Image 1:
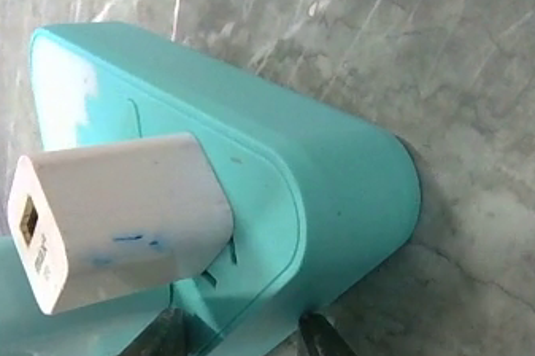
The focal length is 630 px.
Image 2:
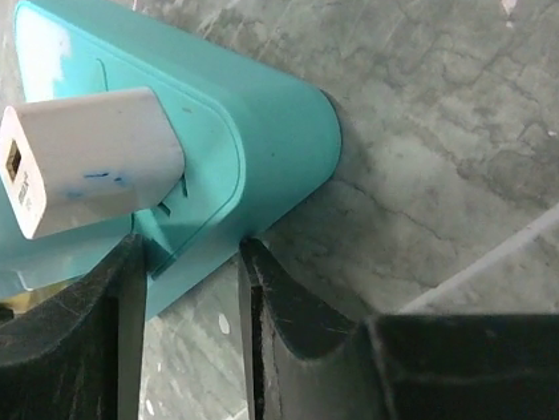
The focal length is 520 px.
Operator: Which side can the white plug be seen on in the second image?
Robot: Left.
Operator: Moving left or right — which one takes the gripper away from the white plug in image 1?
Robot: Right.
